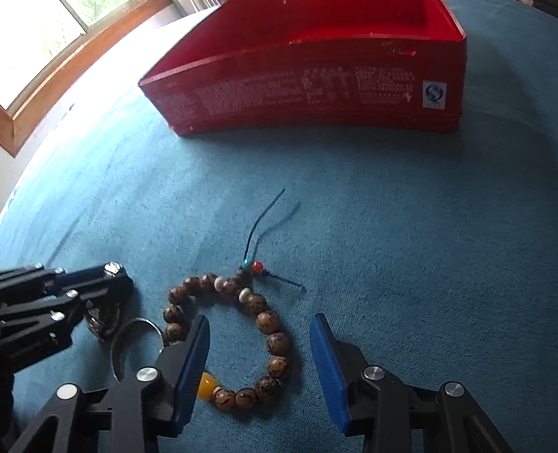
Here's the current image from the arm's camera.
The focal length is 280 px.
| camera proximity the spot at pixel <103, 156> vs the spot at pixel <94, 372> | The spot at pixel <94, 372>. |
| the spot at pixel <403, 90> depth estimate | 14.0 cm. |
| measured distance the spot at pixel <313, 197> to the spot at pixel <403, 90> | 8.7 cm. |
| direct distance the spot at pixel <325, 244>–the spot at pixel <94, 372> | 18.2 cm. |
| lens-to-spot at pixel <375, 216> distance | 14.2 cm. |
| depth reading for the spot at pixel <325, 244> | 14.3 cm. |
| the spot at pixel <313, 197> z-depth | 16.0 cm. |
